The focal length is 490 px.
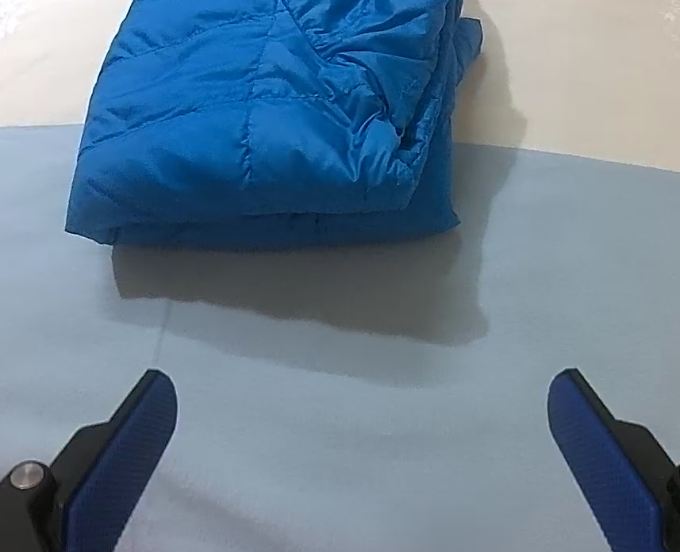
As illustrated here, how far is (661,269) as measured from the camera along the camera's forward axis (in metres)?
0.255

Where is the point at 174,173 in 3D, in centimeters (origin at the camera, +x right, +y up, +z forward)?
(-7.7, 4.7, 21.2)

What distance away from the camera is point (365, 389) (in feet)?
0.826

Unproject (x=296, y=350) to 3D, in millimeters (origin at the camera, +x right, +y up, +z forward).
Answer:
(-24, -41, 262)

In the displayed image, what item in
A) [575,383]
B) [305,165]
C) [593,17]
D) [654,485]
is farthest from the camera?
[593,17]

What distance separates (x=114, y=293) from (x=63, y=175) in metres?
0.114

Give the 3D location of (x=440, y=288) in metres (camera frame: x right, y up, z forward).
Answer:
(0.055, -0.007, 0.264)

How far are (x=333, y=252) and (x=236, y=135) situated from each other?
0.313 feet

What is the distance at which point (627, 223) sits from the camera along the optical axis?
0.266 m

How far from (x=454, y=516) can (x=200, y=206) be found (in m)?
0.202

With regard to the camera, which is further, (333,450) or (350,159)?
(333,450)

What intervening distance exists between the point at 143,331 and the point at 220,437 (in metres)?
0.079

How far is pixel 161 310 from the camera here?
0.908 feet

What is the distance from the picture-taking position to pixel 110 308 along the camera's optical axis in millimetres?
281

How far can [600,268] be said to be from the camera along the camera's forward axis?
26.0 cm

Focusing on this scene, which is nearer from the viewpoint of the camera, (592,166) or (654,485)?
(654,485)

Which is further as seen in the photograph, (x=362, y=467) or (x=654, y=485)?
(x=362, y=467)

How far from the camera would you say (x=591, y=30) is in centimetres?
31.1

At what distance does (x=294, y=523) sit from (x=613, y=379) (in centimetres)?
19.3

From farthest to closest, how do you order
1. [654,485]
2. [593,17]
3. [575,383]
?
[593,17]
[575,383]
[654,485]

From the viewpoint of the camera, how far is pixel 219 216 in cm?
22.2

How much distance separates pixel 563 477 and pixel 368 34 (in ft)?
0.823

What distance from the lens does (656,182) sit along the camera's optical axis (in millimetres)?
271
